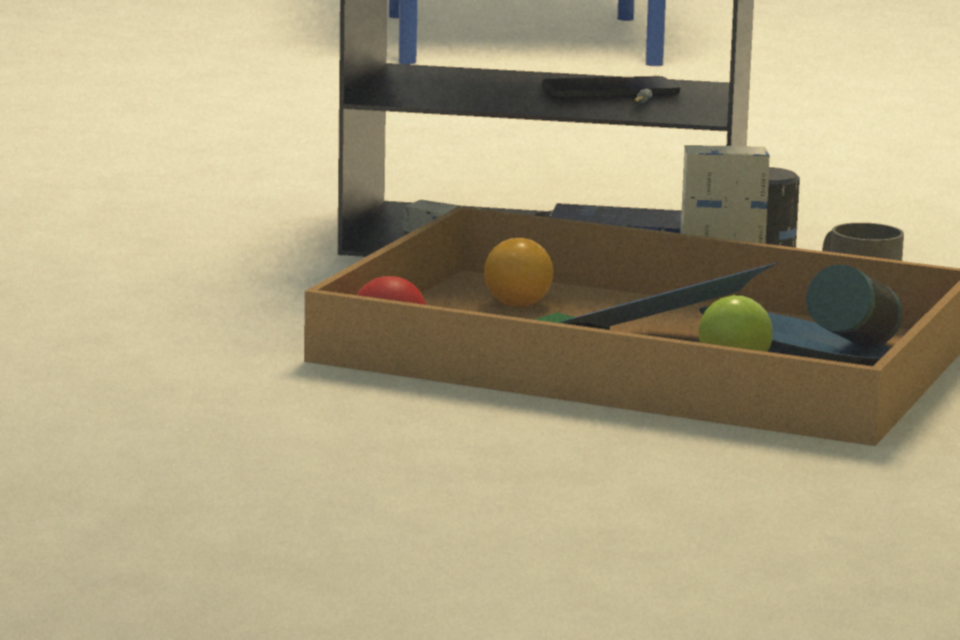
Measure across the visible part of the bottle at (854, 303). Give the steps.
True size: about 6.6 cm
Edge pixels: (839, 335), (869, 276)
Size in the image = sqrt((869 - 839)^2 + (335 - 276)^2) = 66 px
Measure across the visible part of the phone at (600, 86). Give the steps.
True size: about 15.6 cm
Edge pixels: (545, 88), (675, 84)
Size in the image = sqrt((675 - 545)^2 + (88 - 84)^2) = 130 px
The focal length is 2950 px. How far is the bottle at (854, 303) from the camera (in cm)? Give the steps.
Depth = focal length * true size / size in the image = 2950 * 6.6 / 66 = 295.0 cm
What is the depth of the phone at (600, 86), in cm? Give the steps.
Depth = focal length * true size / size in the image = 2950 * 15.6 / 130 = 354.0 cm
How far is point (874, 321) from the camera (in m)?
2.989
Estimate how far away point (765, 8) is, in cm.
503.3
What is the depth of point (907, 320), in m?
3.164
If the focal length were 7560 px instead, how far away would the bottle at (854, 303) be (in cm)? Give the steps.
Depth = focal length * true size / size in the image = 7560 * 6.6 / 66 = 756.0 cm
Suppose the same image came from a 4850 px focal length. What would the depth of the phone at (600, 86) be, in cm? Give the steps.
Depth = focal length * true size / size in the image = 4850 * 15.6 / 130 = 582.0 cm
